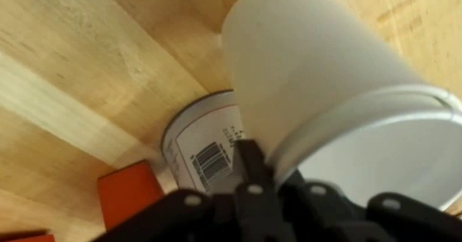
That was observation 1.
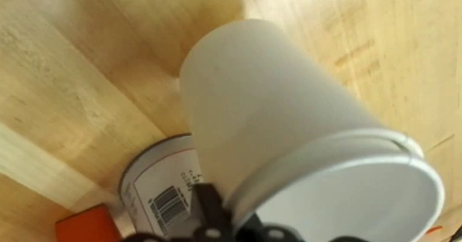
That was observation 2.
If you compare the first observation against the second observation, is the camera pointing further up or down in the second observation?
Up.
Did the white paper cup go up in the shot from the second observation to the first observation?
Yes.
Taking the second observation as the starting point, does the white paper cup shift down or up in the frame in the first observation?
Up.
